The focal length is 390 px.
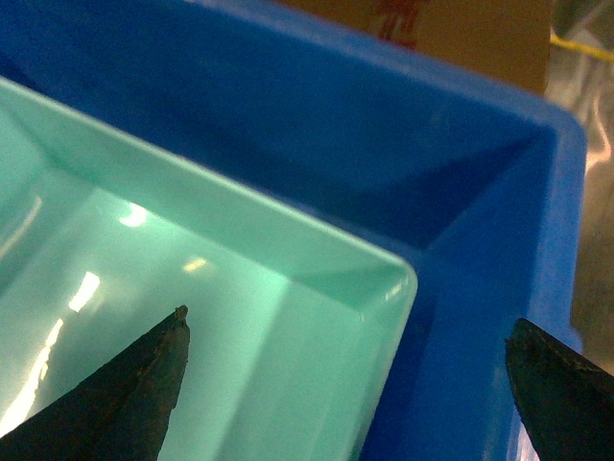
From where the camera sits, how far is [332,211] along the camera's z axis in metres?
0.336

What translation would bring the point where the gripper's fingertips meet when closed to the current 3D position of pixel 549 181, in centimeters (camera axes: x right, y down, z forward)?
(10.4, -5.0, 8.1)

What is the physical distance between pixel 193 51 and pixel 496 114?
0.599 feet

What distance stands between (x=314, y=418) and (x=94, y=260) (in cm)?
21.4

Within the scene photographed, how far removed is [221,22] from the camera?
0.216m

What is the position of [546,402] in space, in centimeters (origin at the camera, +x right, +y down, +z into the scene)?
(5.2, 3.7, 8.5)

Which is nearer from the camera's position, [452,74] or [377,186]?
[452,74]

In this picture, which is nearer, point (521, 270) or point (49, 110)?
point (521, 270)

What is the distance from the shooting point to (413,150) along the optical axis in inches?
9.42

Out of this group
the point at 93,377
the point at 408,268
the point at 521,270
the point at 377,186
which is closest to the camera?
the point at 93,377

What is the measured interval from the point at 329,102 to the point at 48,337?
26.7 cm

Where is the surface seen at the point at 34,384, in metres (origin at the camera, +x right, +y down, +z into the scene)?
(-0.198, 0.105, 0.275)

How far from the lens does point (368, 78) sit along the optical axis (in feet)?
0.687

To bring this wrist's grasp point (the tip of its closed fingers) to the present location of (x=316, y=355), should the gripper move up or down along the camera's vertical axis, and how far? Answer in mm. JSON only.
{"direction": "down", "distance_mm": 67}

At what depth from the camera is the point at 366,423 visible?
191 millimetres

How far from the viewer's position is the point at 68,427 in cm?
6.3

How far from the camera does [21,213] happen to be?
0.319 metres

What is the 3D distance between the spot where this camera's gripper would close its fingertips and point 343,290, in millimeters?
184

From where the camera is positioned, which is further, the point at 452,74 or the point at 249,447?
the point at 249,447

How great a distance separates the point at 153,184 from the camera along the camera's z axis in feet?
0.926

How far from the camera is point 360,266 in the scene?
0.240 meters

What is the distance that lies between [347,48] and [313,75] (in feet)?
0.087

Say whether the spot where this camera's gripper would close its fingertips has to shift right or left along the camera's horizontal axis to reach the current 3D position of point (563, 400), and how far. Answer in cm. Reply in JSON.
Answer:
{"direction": "right", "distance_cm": 4.4}

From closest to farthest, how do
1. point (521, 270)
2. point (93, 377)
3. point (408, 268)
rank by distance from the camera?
point (93, 377) → point (521, 270) → point (408, 268)

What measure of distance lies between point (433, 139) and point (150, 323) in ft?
0.796

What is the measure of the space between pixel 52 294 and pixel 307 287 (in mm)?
200

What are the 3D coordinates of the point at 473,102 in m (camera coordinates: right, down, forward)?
(0.085, -0.071, 0.200)
